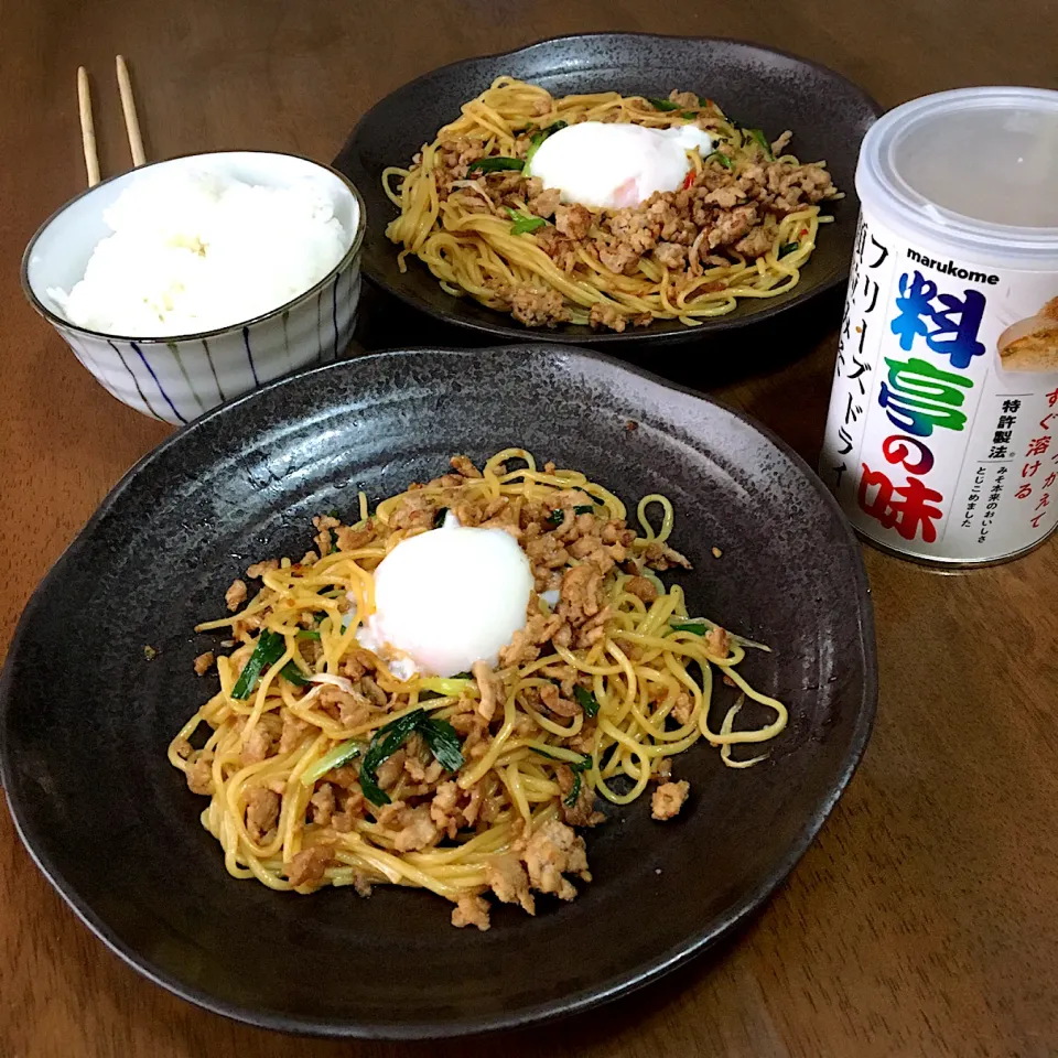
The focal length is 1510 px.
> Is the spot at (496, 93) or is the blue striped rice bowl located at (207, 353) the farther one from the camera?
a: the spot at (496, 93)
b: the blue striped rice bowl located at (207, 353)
a: the spot at (496, 93)
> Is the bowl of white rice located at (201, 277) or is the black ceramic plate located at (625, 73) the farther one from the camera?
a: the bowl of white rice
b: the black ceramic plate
b: the black ceramic plate
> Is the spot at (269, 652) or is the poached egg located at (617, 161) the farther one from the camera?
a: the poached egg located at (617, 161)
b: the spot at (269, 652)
a: the poached egg located at (617, 161)
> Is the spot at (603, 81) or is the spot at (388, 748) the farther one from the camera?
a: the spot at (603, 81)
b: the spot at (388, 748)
a: the spot at (603, 81)
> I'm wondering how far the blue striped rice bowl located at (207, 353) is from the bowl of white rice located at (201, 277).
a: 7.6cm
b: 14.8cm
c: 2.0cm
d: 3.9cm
d: 3.9cm
